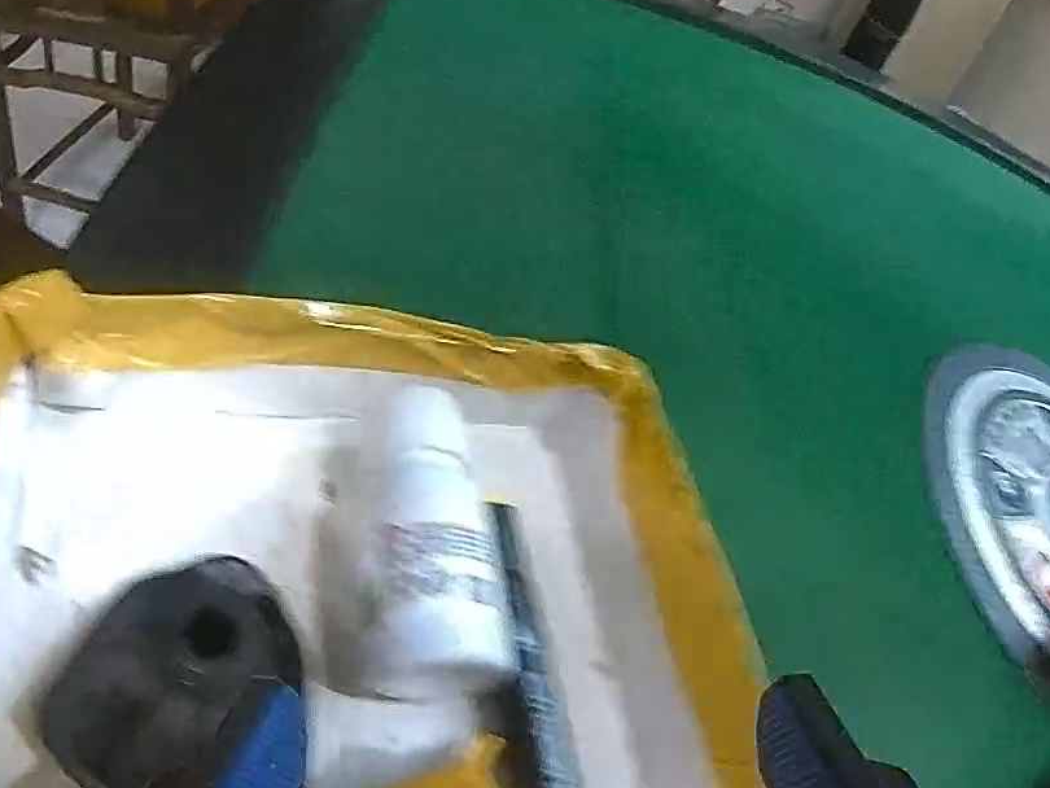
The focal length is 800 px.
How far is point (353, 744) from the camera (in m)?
0.183
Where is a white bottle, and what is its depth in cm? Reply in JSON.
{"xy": [434, 631], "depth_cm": 17.5}
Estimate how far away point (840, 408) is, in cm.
31.4
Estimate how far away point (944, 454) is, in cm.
31.9
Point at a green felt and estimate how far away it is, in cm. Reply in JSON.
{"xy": [536, 157], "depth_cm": 35.0}
